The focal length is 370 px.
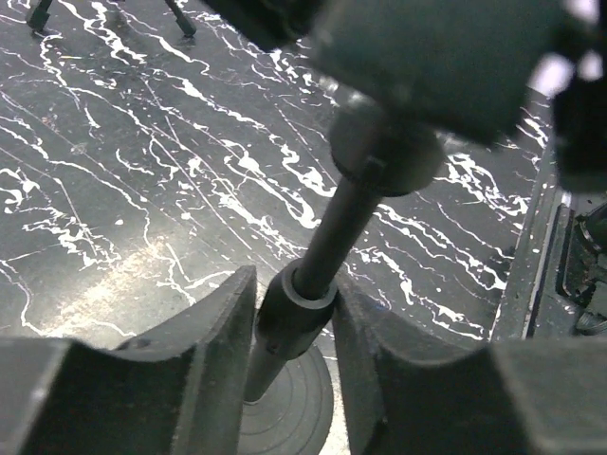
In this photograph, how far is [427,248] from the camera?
13.22 inches

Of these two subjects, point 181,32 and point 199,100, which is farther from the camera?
point 181,32

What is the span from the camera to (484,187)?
40.1 centimetres

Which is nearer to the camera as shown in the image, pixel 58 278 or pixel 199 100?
pixel 58 278

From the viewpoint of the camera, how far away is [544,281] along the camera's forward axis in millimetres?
354

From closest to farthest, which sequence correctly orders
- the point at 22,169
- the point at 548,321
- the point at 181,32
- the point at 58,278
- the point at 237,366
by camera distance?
the point at 237,366
the point at 58,278
the point at 22,169
the point at 548,321
the point at 181,32

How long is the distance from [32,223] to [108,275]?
70 millimetres

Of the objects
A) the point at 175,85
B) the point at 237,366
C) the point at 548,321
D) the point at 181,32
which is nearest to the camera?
the point at 237,366

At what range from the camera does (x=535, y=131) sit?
19.23 inches

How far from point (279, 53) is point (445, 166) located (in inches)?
9.29

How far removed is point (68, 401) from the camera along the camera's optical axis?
0.03m

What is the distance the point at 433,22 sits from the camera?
0.160ft

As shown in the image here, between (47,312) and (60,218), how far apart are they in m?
0.07

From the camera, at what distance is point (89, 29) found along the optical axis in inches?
15.36

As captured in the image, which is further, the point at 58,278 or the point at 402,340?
the point at 58,278

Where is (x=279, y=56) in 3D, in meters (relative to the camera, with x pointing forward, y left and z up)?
(0.442, 0.021, 0.208)

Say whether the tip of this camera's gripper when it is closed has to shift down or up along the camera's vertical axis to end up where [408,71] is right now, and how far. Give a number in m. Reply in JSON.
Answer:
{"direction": "up", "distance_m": 0.041}

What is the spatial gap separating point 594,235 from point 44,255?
0.49 meters

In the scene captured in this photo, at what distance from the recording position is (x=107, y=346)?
0.761 feet

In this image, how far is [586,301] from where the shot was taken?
13.47 inches

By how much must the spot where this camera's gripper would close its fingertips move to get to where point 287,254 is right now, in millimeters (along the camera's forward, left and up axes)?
(149, 5, -1)

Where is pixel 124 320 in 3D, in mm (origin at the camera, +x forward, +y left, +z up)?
(243, 113, -59)

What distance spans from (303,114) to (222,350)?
1.144 feet

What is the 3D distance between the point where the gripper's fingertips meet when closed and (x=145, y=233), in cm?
17.3

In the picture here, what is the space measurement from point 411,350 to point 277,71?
1.357 feet

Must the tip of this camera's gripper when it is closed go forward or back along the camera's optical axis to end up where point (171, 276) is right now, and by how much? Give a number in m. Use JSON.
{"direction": "forward", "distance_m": 0.117}

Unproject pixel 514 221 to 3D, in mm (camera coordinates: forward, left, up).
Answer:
(384, -227, 10)
